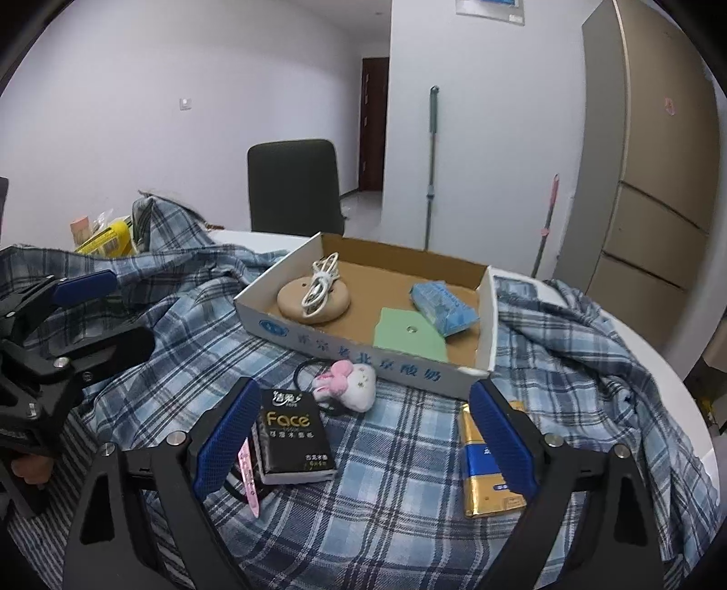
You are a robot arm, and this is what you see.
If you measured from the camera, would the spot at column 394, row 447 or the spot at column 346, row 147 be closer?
The spot at column 394, row 447, I think.
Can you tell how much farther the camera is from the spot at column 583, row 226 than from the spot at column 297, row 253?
The spot at column 583, row 226 is farther by 0.508 metres.
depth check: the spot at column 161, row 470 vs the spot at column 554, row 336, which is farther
The spot at column 554, row 336 is the farther one.
